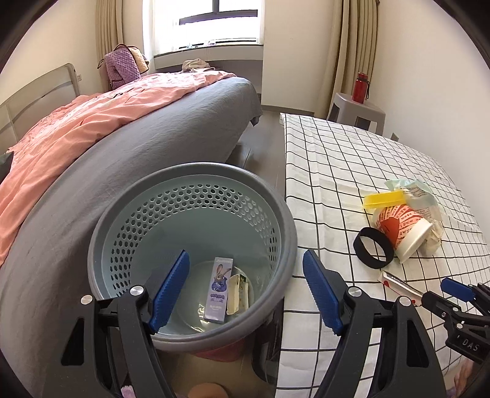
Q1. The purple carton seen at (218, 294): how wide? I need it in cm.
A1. roughly 4cm

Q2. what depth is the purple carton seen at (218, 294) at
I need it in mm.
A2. Looks like 365mm.

